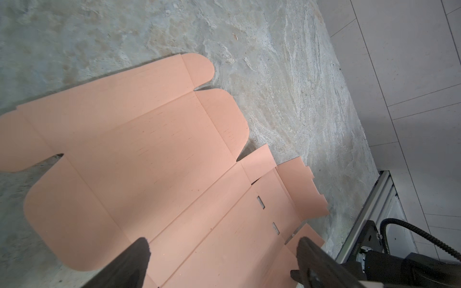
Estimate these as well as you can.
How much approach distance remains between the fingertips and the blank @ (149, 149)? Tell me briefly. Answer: The blank @ (149, 149) is 92 millimeters ahead.
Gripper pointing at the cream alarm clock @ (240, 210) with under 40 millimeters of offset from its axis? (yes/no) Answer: I can't see the cream alarm clock here.
